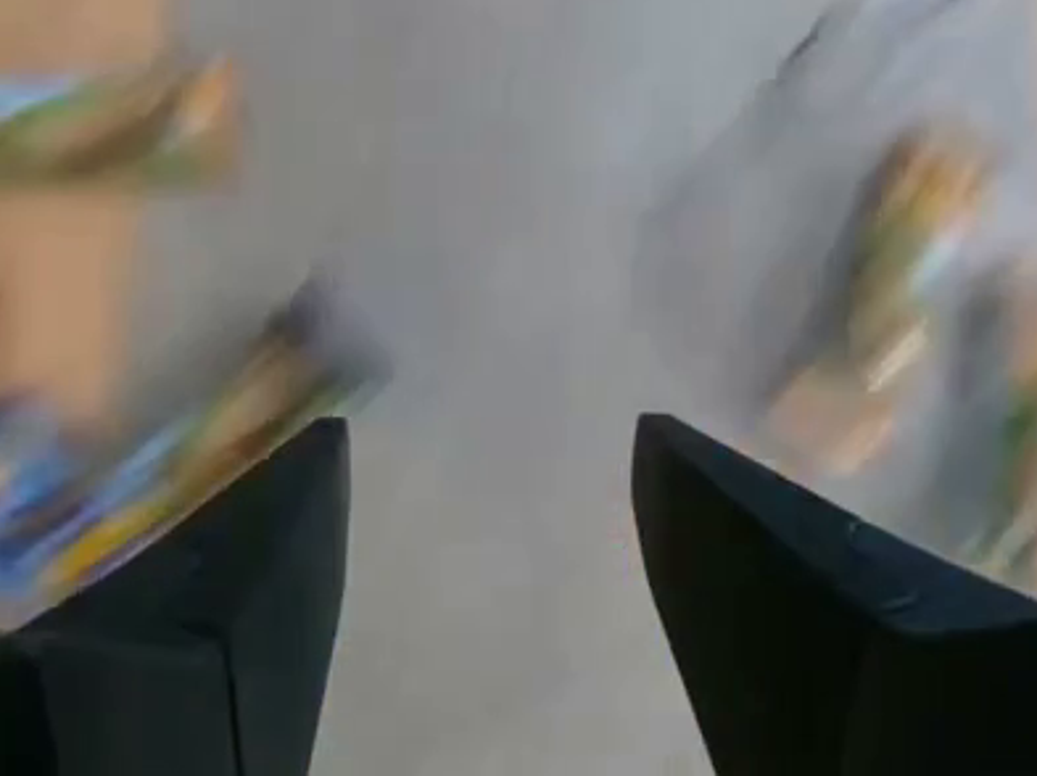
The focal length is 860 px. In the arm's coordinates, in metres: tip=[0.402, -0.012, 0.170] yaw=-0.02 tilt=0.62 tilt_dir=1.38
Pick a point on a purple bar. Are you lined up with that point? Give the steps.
Purple bar: at (122, 473)
Spot straight below the gripper: (381, 494)
Error right in the image ≈ -0.079 m
Error up in the image ≈ 0.004 m
Image right, in the arm's axes = (cos(yaw), sin(yaw)) = (cos(-0.02), sin(-0.02)) = (1.000, -0.020)
Image up, in the arm's axes = (-sin(yaw), cos(yaw)) = (0.020, 1.000)
Move = error right × image right + error up × image up = -0.079 × (1.000, -0.020) + 0.004 × (0.020, 1.000) = (-0.079, 0.006) m
Goal = tip + move = (0.402, -0.012) + (-0.079, 0.006) = (0.323, -0.006) m
Distance to move = √((-0.079)² + 0.006²) = 0.079 m
Lined up (within 0.02 m)? 0.079 ≥ 0.02, so no
